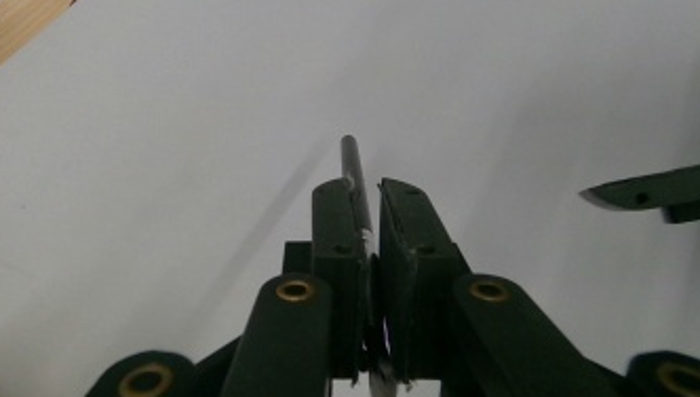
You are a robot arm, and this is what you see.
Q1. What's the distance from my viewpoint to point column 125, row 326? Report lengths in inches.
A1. 8.0

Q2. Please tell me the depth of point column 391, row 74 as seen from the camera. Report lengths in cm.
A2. 27.1

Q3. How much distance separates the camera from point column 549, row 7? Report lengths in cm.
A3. 29.3

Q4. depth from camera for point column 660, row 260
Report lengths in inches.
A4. 8.4

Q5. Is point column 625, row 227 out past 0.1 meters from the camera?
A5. Yep

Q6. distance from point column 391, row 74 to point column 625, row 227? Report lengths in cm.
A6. 14.4

